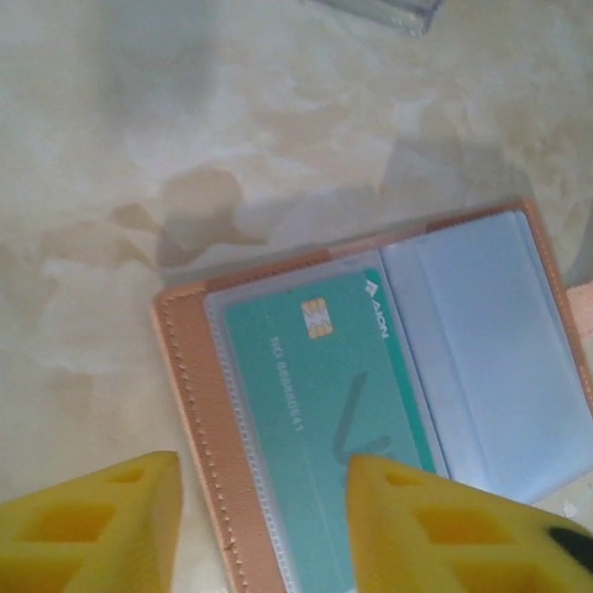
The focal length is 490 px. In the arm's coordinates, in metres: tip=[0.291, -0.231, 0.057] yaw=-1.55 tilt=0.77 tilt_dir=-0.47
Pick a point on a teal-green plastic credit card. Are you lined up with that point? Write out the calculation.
Teal-green plastic credit card: at (324, 395)
Spot straight below the gripper: (205, 458)
Offset right in the image: about 0.033 m
Offset up in the image: about 0.016 m
Image right, in the arm's axes = (cos(yaw), sin(yaw)) = (cos(-1.55), sin(-1.55)) = (0.021, -1.000)
Image up, in the arm's axes = (-sin(yaw), cos(yaw)) = (1.000, 0.021)
Move = offset right * image right + offset up * image up = 0.033 * (0.021, -1.000) + 0.016 * (1.000, 0.021) = (0.017, -0.033) m
Goal = tip + move = (0.291, -0.231) + (0.017, -0.033) = (0.308, -0.264) m
Length of the move = sqrt(0.017^2 + (-0.033)^2) = 0.037 m
Lined up (within 0.02 m)? 0.037 >= 0.02, so no
